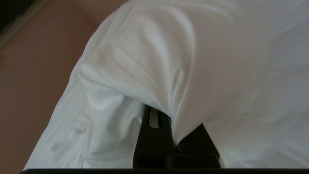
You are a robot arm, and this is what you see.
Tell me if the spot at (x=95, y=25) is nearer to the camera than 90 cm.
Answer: nope
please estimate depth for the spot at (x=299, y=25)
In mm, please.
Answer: 377 mm
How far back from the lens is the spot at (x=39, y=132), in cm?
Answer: 146.6 cm
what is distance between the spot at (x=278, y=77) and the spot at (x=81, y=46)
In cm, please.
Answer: 201.0 cm
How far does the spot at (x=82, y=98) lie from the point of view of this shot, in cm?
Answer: 85.6 cm
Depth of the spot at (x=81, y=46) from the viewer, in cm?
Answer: 189.8 cm
